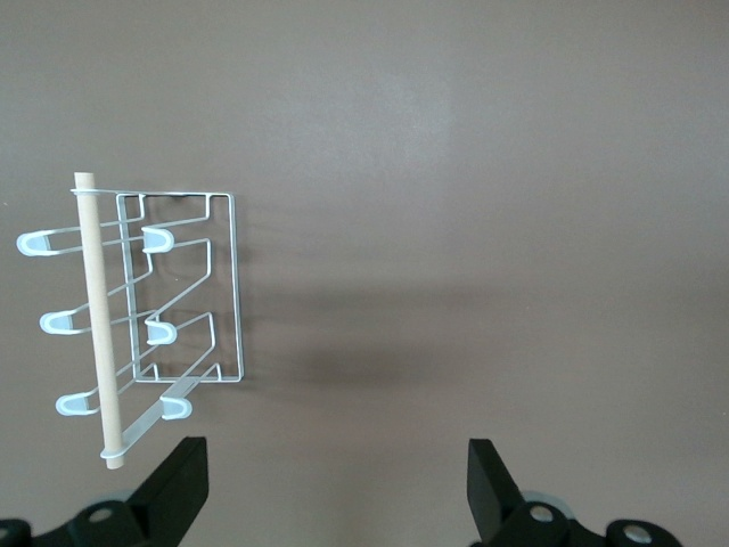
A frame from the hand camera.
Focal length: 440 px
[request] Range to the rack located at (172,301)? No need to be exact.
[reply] 49 centimeters
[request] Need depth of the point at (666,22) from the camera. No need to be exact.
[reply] 46 centimeters
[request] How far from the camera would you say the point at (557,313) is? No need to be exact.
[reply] 52 centimeters
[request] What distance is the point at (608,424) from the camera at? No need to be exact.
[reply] 55 centimeters
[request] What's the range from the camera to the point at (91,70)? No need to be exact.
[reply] 48 centimeters
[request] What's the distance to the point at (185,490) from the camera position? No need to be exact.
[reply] 13 centimeters
